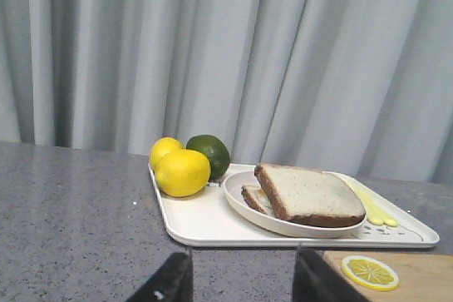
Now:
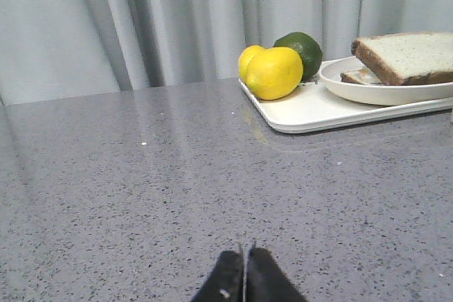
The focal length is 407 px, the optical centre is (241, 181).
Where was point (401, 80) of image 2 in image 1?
[289, 217]
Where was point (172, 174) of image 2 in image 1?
[55, 274]
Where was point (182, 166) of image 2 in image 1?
[68, 266]
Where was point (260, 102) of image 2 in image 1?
[164, 198]
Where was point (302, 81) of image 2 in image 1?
[208, 181]
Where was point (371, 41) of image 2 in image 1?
[271, 169]
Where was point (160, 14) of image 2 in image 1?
[84, 80]
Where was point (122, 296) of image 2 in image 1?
out of view
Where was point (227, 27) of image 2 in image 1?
[148, 109]
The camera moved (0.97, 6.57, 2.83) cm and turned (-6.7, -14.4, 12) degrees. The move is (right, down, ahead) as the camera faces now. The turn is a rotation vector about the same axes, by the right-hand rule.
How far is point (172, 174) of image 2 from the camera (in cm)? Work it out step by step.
In image 1: (55, 274)
Lens distortion: small
Without the rotation = (55, 274) rotated by (6.7, 14.4, -12) degrees = (186, 243)
Shift in y = 243 − 174 = 69 px
Pixels from centre = 243 − 181 = 62 px
Depth = (focal length × move down − pixels from centre × move ahead) ÷ shift = (407 × 6.57 − 62 × 2.83) ÷ 69 = (2673.99 − 175.46) ÷ 69 = 2498.53 ÷ 69 = 36.2 cm
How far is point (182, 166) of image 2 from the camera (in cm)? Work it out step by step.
In image 1: (68, 266)
Lens distortion: small
Without the rotation = (68, 266) rotated by (6.7, 14.4, -12) degrees = (195, 234)
Shift in y = 234 − 166 = 68 px
Pixels from centre = 234 − 181 = 53 px
Depth = (focal length × move down − pixels from centre × move ahead) ÷ shift = (407 × 6.57 − 53 × 2.83) ÷ 68 = (2673.99 − 149.99) ÷ 68 = 2524 ÷ 68 = 37.1 cm
